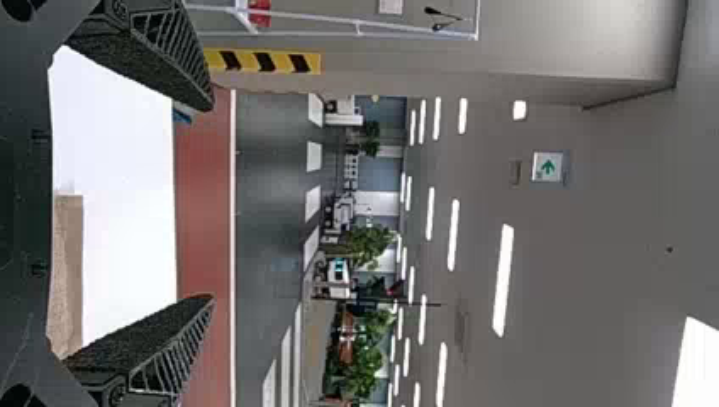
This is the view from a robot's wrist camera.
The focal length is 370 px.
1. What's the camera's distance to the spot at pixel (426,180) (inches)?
374.0 in
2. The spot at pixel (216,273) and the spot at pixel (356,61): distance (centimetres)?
184.3 cm
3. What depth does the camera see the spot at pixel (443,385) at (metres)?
6.446 m
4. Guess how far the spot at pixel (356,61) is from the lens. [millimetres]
1965 mm
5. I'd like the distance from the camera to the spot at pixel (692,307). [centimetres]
176.5 cm
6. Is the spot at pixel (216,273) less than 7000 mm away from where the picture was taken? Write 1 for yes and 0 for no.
1
